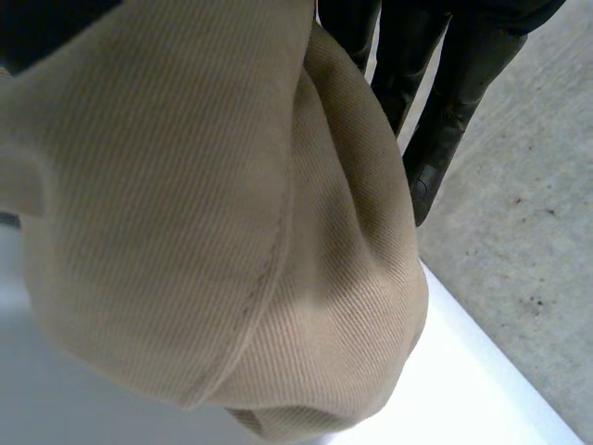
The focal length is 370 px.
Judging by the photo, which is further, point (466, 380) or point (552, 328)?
point (552, 328)

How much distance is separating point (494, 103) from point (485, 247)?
0.676 feet

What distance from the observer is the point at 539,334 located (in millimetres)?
459

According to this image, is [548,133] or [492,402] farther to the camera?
[548,133]

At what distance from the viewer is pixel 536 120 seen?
19.21 inches

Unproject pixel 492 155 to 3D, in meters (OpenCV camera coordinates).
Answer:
(0.281, -0.091, 0.513)

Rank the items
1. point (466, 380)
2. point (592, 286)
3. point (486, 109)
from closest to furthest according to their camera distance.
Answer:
point (466, 380) → point (592, 286) → point (486, 109)

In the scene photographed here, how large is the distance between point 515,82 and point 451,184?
0.163 meters

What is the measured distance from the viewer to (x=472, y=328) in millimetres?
448

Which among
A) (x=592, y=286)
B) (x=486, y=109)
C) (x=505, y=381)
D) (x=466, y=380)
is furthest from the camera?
(x=486, y=109)

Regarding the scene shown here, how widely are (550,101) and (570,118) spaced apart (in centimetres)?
3.3

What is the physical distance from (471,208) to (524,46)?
0.237 meters

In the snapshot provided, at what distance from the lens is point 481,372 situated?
327 mm

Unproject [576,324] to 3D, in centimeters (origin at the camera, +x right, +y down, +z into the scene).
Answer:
(34.5, 12.7, 44.0)

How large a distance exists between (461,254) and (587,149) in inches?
7.87

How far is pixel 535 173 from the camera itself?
1.582 feet

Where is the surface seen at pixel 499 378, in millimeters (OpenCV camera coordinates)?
(207, 159, 362)

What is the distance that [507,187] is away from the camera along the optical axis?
0.498 meters

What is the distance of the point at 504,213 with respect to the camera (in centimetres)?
49.6

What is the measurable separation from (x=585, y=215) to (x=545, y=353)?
0.179 meters

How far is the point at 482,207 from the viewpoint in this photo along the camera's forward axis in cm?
51.2

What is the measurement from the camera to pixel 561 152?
46.8 centimetres

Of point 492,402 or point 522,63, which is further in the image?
point 522,63
